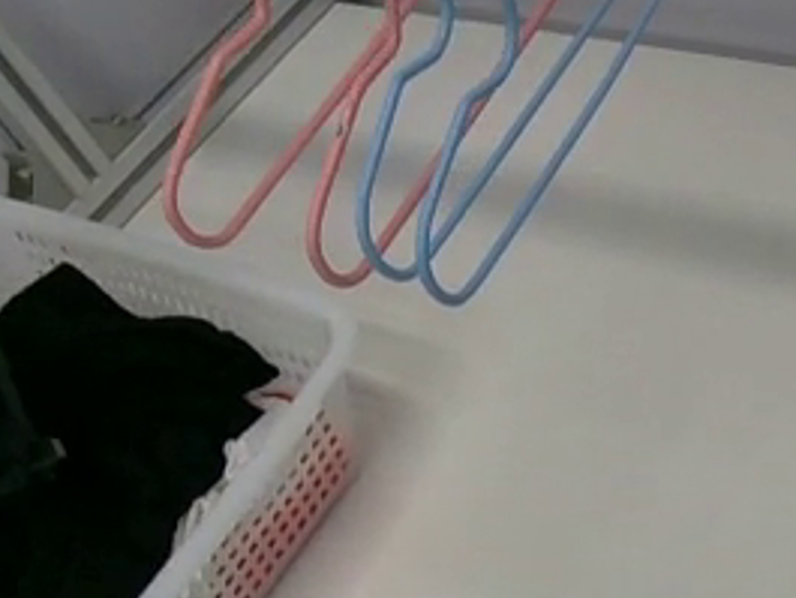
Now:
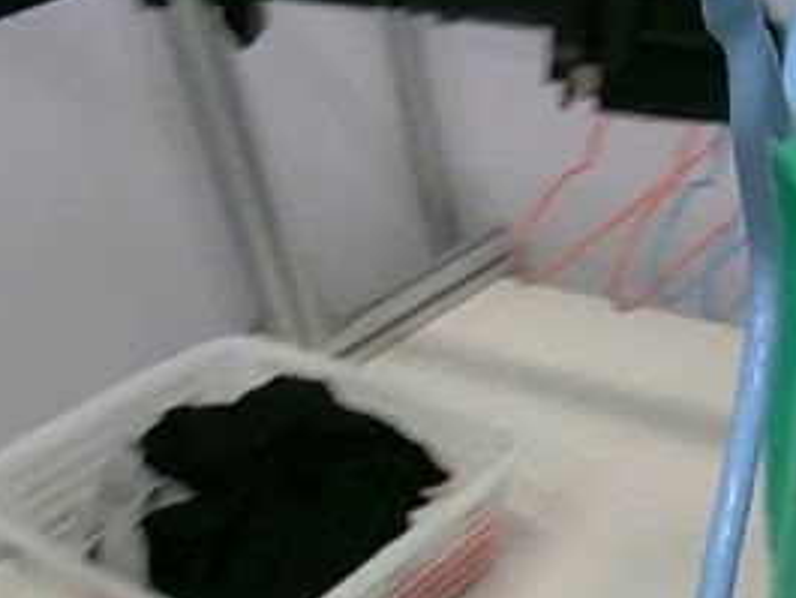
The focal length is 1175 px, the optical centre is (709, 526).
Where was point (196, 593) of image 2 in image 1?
out of view
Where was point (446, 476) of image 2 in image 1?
[274, 371]
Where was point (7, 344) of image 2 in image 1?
out of view
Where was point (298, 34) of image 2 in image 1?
out of view
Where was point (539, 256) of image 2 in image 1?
out of view
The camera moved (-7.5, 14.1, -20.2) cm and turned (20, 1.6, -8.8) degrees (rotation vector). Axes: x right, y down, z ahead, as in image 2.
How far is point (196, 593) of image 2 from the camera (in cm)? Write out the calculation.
In image 1: out of view, so can't triangulate
Estimated depth ≈ 72.4 cm
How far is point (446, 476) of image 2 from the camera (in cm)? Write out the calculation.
In image 1: (274, 371)
Lens distortion: small
With the camera's turn undone = (274, 371) rotated by (-20, -1.6, 8.8) degrees = (231, 716)
Parallax in y = 716 - 476 = 240 px
Pixels from centre = 716 - 526 = 190 px
Depth = (focal length · move down - pixels from centre · move ahead) / parallax = (1175 · 14.1 - 190 · (-20.2)) / 240 = (16567.5 - (-3838)) / 240 = 20405.5 / 240 = 85.0 cm
